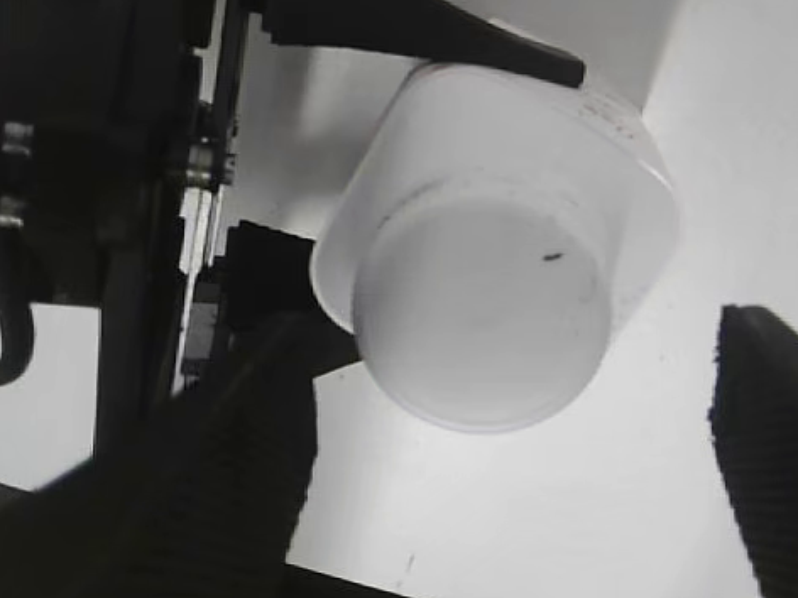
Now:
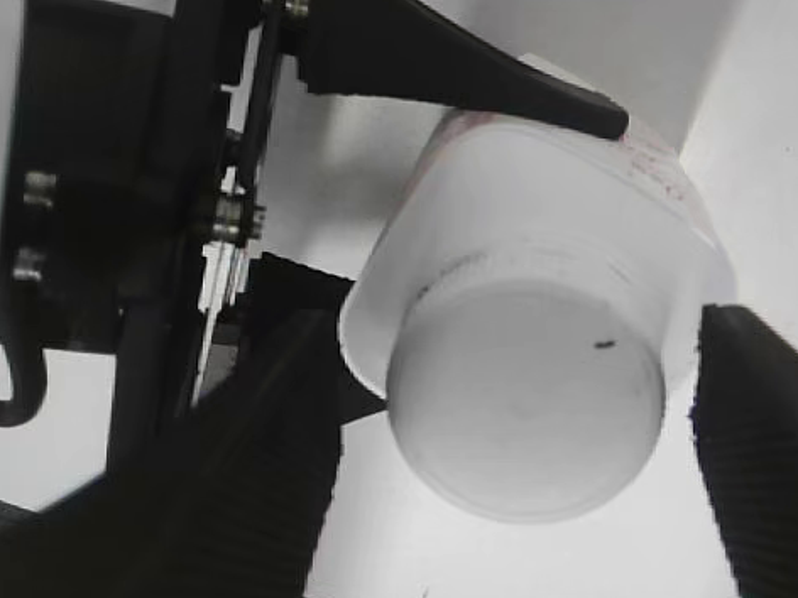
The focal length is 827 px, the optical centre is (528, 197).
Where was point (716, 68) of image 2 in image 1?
[671, 32]
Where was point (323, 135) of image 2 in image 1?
[297, 111]
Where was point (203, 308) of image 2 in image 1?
[184, 269]
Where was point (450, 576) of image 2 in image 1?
[435, 541]
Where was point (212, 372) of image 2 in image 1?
[195, 330]
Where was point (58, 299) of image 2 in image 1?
[40, 247]
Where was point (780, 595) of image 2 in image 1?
on the gripper
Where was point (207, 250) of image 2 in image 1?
[185, 211]
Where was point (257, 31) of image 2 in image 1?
out of view
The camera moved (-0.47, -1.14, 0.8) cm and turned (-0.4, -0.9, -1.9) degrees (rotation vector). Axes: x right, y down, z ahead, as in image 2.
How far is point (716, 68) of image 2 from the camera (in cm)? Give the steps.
Match in image 1: (671, 32)
Lens distortion: small
Corrected for the turn = (671, 32) rotated by (0.4, 0.9, 1.9) degrees = (690, 31)
Disparity in y = 31 - 68 = -37 px
Pixels from centre = 31 - 197 = -166 px
Depth = (focal length * move down - pixels from centre * move ahead) / disparity = (827 * (-1.14) - (-166) * 0.8) / (-37) = (-942.78 - (-132.8)) / (-37) = -809.98 / (-37) = 21.9 cm
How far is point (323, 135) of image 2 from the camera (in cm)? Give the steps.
Match in image 1: (297, 111)
Lens distortion: small
Corrected for the turn = (297, 111) rotated by (0.4, 0.9, 1.9) degrees = (314, 98)
Disparity in y = 98 - 135 = -37 px
Pixels from centre = 98 - 197 = -99 px
Depth = (focal length * move down - pixels from centre * move ahead) / disparity = (827 * (-1.14) - (-99) * 0.8) / (-37) = (-942.78 - (-79.2)) / (-37) = -863.58 / (-37) = 23.3 cm
